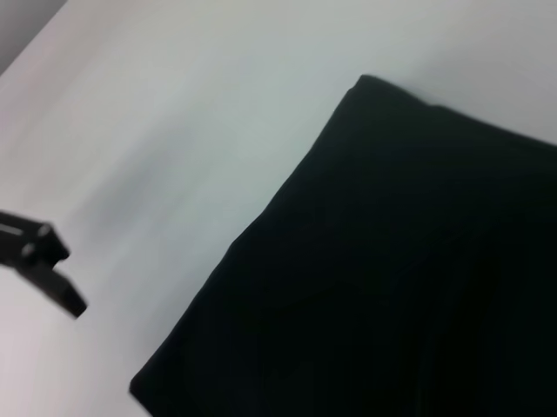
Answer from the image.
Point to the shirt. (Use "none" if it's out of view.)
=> 392,277
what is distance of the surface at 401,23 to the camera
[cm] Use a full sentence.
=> The distance from the camera to the surface at 401,23 is 35.7 centimeters.
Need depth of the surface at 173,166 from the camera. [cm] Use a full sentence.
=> The camera's distance to the surface at 173,166 comes out to 39.7 centimeters.
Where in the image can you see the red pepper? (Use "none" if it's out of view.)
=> none
